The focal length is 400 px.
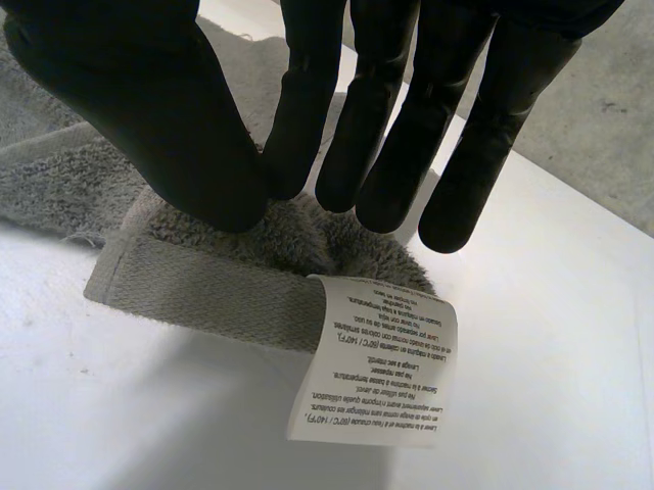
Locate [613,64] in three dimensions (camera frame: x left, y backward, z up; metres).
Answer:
(-0.358, -0.492, 0.218)

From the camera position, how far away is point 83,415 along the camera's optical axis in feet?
0.431

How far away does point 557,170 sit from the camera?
1.865 ft

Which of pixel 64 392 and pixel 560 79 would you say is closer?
pixel 64 392

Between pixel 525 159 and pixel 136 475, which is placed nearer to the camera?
pixel 136 475

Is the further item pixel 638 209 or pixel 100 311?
pixel 638 209

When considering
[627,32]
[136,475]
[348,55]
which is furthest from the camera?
[348,55]

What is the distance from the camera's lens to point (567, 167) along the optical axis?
560 millimetres

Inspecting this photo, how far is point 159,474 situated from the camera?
0.419ft

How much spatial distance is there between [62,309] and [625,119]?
0.625m

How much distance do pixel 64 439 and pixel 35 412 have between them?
0.043 ft

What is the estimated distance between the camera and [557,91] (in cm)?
53.3

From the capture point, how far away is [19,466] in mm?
117

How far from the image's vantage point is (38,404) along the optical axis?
0.423 feet

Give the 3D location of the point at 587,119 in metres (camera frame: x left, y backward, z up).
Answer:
(-0.349, -0.527, 0.161)

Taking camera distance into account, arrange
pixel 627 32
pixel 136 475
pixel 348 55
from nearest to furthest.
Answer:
1. pixel 136 475
2. pixel 627 32
3. pixel 348 55

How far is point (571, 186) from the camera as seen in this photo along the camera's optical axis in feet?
1.853

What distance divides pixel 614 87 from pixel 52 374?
24.83 inches

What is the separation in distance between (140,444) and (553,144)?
1.993ft

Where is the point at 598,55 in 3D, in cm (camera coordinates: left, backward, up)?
(-34.2, -49.6, 23.2)

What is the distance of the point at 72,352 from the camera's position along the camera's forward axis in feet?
0.469

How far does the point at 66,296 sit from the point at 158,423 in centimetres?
6.2

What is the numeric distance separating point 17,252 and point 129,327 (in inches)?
2.14
